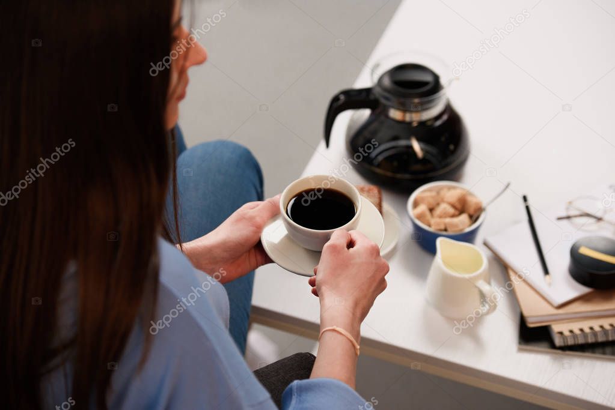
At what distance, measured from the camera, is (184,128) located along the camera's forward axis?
2.18 metres

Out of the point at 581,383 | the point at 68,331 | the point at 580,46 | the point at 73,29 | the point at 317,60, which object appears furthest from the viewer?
the point at 317,60

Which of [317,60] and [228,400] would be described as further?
[317,60]

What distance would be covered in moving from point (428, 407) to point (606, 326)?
1.90ft

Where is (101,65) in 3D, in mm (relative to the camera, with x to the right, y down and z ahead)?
(-174, -118, 496)

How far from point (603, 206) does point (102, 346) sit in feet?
2.99

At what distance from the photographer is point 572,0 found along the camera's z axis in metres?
1.49

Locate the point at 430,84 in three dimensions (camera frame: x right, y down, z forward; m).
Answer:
(0.22, -0.22, 1.06)

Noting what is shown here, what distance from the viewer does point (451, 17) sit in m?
1.50

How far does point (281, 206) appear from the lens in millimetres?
830

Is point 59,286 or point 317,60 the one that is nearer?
point 59,286

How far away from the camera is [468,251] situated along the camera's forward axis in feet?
3.22

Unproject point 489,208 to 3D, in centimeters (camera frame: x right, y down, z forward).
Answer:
(35, 1, 113)

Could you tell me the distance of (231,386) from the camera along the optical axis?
60 cm

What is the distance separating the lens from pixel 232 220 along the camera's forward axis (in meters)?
0.94

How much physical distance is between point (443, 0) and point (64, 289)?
1244 millimetres

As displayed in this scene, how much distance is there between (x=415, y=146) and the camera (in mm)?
1099

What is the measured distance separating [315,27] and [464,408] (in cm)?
166

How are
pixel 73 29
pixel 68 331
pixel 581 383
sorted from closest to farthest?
pixel 73 29 → pixel 68 331 → pixel 581 383

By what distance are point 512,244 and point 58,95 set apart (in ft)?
2.62

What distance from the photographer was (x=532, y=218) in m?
1.08

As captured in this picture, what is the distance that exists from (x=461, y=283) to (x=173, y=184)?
18.4 inches

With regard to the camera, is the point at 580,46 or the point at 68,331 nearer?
the point at 68,331
